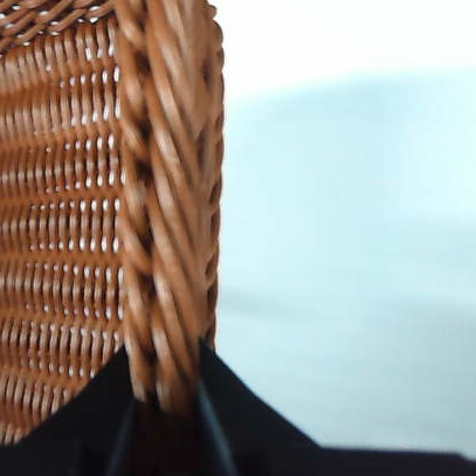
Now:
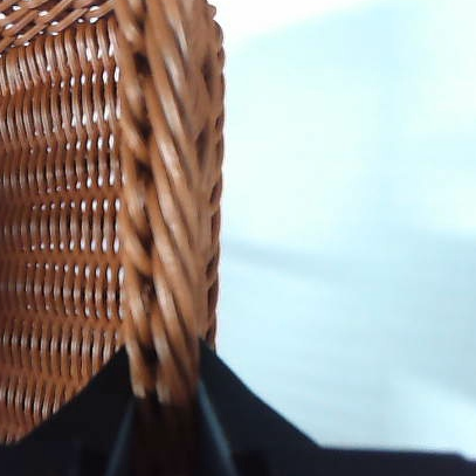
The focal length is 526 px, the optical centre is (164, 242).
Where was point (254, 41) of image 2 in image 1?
[289, 144]
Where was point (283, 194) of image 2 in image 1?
[317, 291]
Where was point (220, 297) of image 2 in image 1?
hidden
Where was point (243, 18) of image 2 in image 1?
[279, 122]
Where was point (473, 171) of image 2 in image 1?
out of view
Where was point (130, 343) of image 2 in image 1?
moved
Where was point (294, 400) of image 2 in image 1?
out of view
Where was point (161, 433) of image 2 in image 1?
on the gripper
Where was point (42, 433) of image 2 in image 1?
on the gripper
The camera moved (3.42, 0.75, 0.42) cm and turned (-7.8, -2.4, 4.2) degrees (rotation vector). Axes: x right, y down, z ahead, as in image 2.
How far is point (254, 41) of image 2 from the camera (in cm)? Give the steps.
In image 1: (289, 144)
Lens distortion: small
Without the rotation = (289, 144) rotated by (7.8, 2.4, -4.2) degrees = (307, 56)
Parallax in x = 307 - 254 = 53 px
Pixels from centre = 307 - 164 = 143 px
Depth = (focal length · move right - pixels from centre · move ahead) / parallax = (526 · 3.42 - 143 · 0.42) / 53 = (1798.92 - 60.06) / 53 = 1738.86 / 53 = 32.8 cm
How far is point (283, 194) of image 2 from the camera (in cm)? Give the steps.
In image 1: (317, 291)
Lens distortion: small
Without the rotation = (317, 291) rotated by (7.8, 2.4, -4.2) degrees = (341, 207)
Parallax in x = 341 - 283 = 58 px
Pixels from centre = 341 - 164 = 177 px
Depth = (focal length · move right - pixels from centre · move ahead) / parallax = (526 · 3.42 - 177 · 0.42) / 58 = (1798.92 - 74.34) / 58 = 1724.58 / 58 = 29.7 cm
